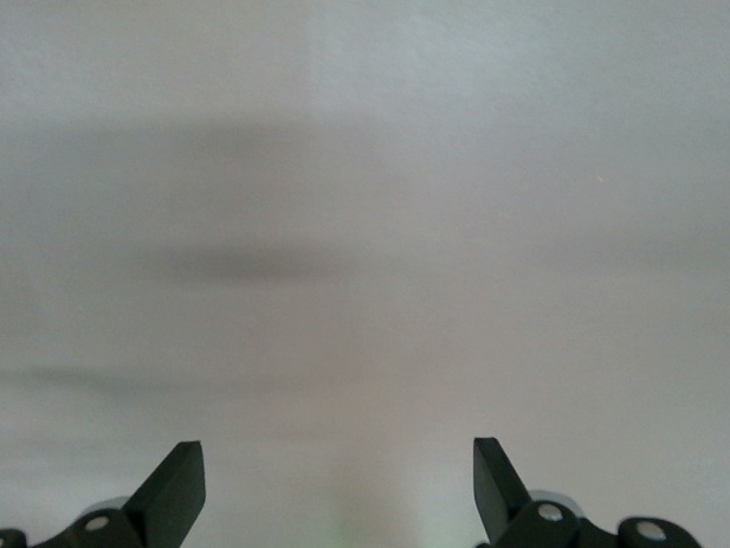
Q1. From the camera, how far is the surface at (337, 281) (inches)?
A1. Approx. 17.7 in

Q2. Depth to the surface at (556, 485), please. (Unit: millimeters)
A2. Approx. 567 mm

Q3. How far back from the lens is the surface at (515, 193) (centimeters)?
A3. Approx. 42.5 cm

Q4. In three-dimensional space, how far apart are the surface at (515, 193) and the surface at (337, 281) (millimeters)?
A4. Approx. 187 mm

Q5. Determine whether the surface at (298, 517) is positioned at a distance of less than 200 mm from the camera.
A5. Nope

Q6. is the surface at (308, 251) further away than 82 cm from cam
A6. Nope

